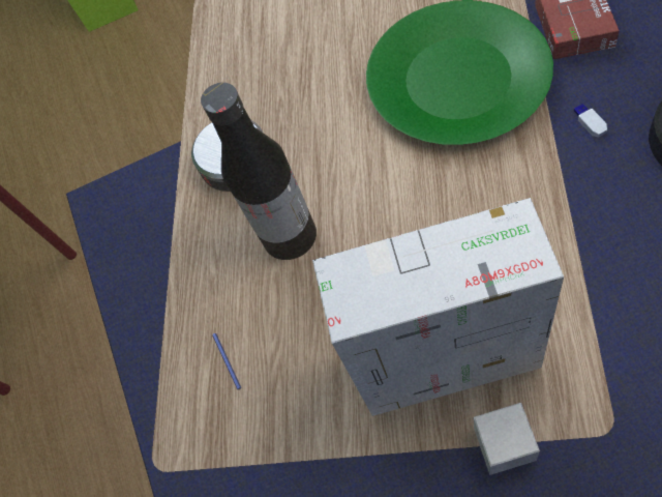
Query: The box near <443, 305> — depth?
[A] 473 millimeters
[B] 273 millimeters
Result: [A] 473 millimeters
Query: what depth is the plate near <459, 71> at
[A] 815 millimeters
[B] 380 millimeters
Result: [A] 815 millimeters
Query: How far away does the block near <506, 438> sit from the point where this was shot?
[A] 279 millimeters
[B] 1202 millimeters
[C] 2493 millimeters
[D] 579 millimeters
Result: [D] 579 millimeters
Query: Give me the depth of the USB stick near <591, 120>.
[A] 2681 millimeters
[B] 1413 millimeters
[C] 744 millimeters
Result: [C] 744 millimeters
Query: pixel <199, 389> vs pixel <520, 17>, which is further away
[A] pixel <199, 389>
[B] pixel <520, 17>
Result: [B] pixel <520, 17>
